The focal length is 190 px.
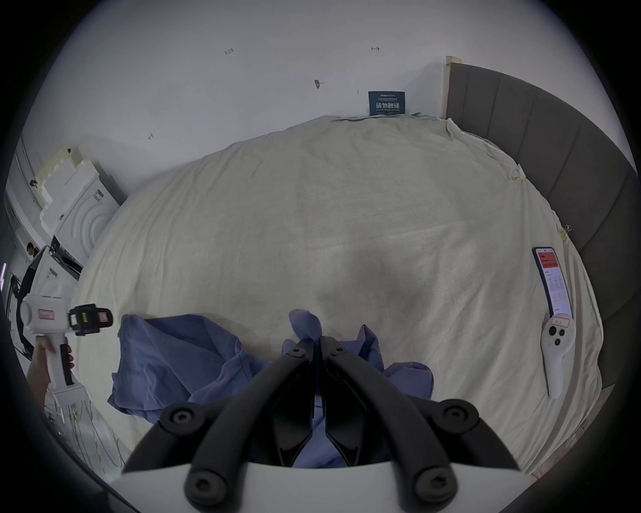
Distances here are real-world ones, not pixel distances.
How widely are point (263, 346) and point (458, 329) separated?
0.812ft

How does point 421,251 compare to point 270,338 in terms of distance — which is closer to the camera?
point 270,338

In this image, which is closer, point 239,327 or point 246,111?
point 239,327

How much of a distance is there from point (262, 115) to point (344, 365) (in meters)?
0.993

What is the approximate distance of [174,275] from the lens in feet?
1.022

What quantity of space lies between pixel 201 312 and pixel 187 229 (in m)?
0.238

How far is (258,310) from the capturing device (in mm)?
249

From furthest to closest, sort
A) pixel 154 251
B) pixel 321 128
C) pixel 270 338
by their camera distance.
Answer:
pixel 321 128 → pixel 154 251 → pixel 270 338

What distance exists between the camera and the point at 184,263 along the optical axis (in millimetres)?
325

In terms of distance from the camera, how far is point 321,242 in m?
0.292

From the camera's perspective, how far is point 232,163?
0.569 meters

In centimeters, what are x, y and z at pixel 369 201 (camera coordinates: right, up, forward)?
(8.6, 9.8, 32.2)

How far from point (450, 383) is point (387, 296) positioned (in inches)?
5.49

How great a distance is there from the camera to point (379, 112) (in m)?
0.695

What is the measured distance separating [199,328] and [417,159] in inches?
21.82

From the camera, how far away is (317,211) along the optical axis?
0.331 metres

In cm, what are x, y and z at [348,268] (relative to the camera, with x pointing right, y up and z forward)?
(3.8, -1.6, 25.9)

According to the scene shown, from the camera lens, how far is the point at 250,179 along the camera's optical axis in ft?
1.499

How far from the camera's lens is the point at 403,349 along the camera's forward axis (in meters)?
0.190

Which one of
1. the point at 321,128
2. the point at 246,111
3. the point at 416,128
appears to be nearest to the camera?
the point at 416,128

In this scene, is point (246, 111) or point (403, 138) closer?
point (403, 138)

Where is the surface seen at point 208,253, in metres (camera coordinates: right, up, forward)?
(-0.218, 0.006, 0.326)

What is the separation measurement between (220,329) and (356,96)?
3.168 feet
